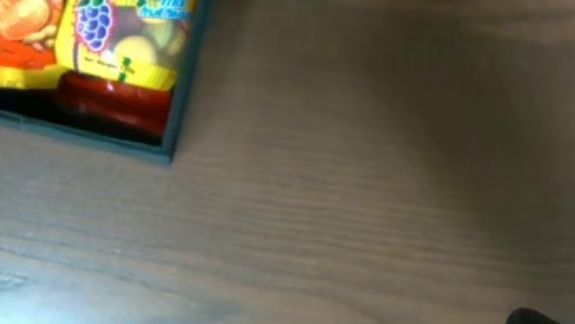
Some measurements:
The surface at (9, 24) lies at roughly eight inches from the camera.
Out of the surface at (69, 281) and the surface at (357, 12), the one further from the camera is the surface at (357, 12).
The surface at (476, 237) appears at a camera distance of thirteen inches.
